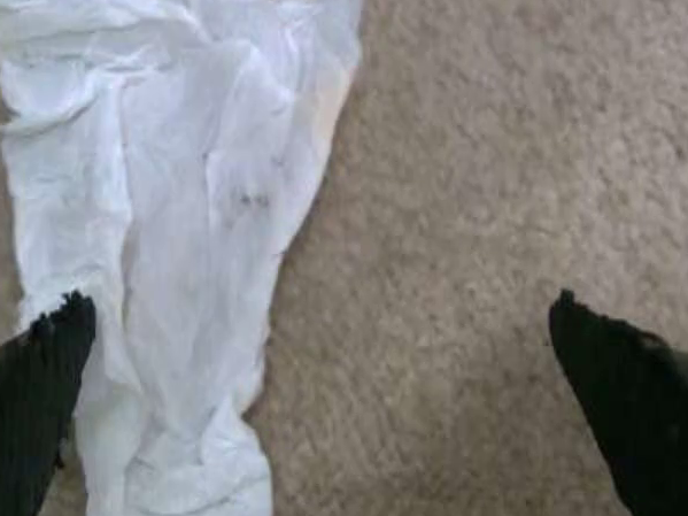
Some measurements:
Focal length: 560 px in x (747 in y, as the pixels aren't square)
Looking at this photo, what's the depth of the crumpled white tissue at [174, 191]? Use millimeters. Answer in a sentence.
Seen from the camera, the crumpled white tissue at [174, 191] lies at a depth of 137 millimeters.
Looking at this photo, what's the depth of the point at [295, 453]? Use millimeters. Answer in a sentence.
Seen from the camera, the point at [295, 453] lies at a depth of 126 millimeters.
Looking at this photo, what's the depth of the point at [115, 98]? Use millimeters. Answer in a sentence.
Seen from the camera, the point at [115, 98] lies at a depth of 146 millimeters.
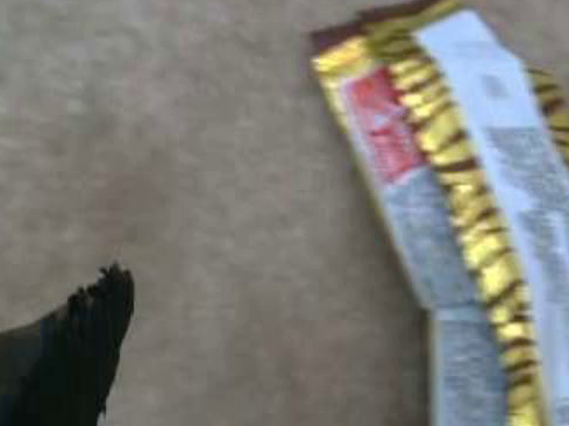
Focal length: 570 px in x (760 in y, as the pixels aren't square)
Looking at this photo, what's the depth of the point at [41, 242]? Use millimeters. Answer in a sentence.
Seen from the camera, the point at [41, 242] lies at a depth of 207 millimeters.
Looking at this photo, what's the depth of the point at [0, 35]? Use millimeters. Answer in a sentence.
Seen from the camera, the point at [0, 35] lies at a depth of 222 millimeters.
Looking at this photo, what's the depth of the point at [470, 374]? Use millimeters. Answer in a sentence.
Seen from the camera, the point at [470, 374] lies at a depth of 173 millimeters.
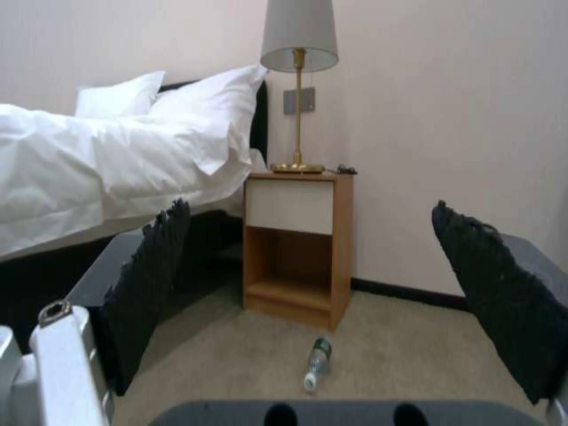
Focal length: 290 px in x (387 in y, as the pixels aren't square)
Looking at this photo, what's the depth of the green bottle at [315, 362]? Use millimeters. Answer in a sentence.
Seen from the camera, the green bottle at [315, 362] lies at a depth of 836 millimeters.
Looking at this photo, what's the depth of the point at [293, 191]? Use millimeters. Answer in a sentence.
Seen from the camera, the point at [293, 191] lies at a depth of 1083 millimeters.
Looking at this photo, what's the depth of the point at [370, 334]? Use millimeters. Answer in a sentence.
Seen from the camera, the point at [370, 334] lies at a depth of 1065 millimeters.
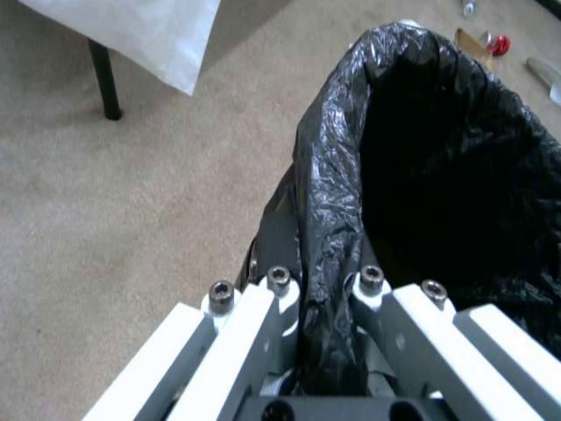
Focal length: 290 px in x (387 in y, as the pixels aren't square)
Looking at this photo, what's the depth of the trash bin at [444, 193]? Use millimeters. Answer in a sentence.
Seen from the camera, the trash bin at [444, 193] lies at a depth of 226 millimeters.
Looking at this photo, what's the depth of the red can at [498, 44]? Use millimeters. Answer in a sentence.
Seen from the camera, the red can at [498, 44] lies at a depth of 1100 millimeters.
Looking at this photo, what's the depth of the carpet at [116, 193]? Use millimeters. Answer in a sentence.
Seen from the camera, the carpet at [116, 193] lies at a depth of 485 millimeters.
